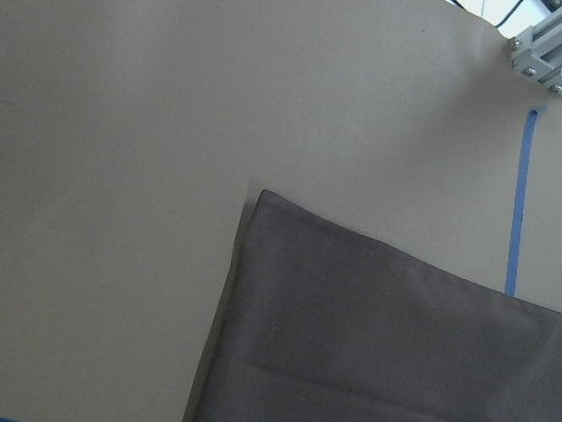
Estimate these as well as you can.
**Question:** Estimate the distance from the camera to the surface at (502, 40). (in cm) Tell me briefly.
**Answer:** Close to 50.5 cm.

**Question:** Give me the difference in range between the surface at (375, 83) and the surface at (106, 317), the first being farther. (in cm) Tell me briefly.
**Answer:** Just about 12.2 cm.

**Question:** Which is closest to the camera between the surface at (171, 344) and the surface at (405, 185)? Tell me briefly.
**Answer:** Closer: the surface at (171, 344)

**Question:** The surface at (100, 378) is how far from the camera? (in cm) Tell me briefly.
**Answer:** 30.6 cm, roughly.

